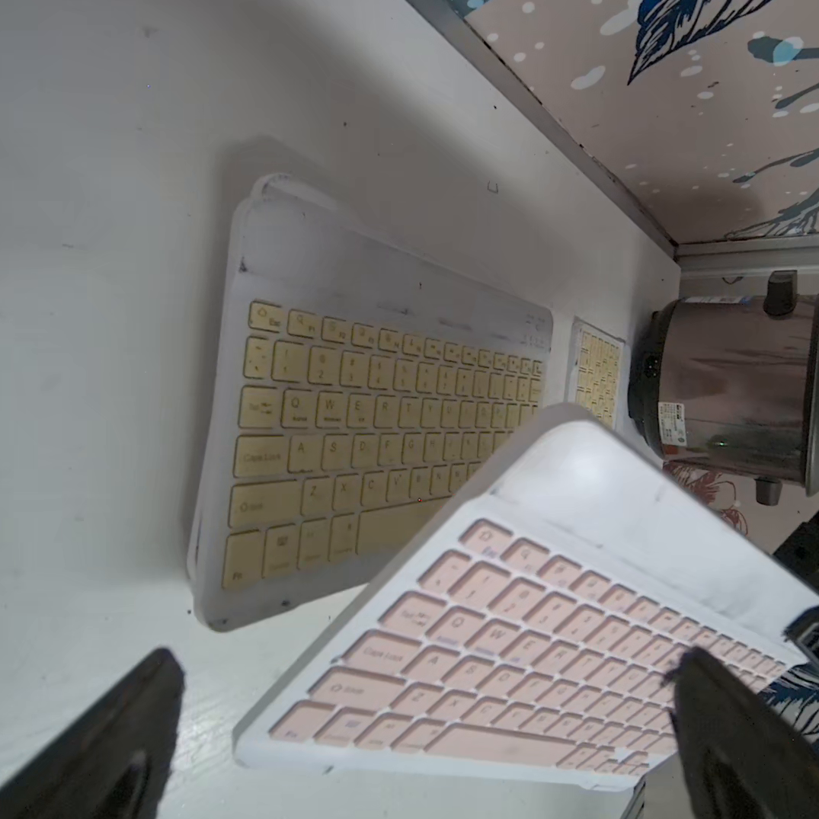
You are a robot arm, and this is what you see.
From the end effector fingertips to the back pink keypad at (516, 658) it is 3.2 inches.
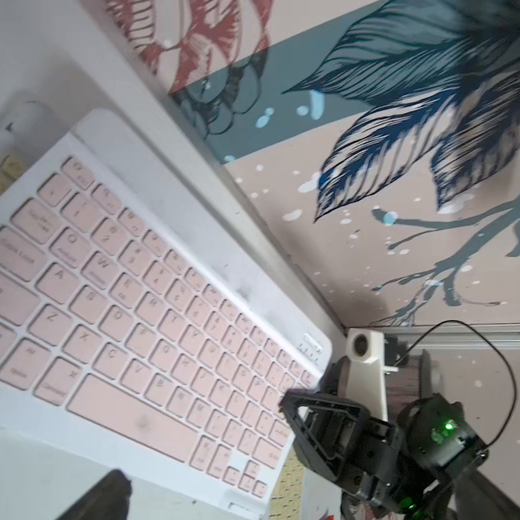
From the end effector fingertips to the pink-keyed keyboard at (75, 308) it is 5.7 inches.
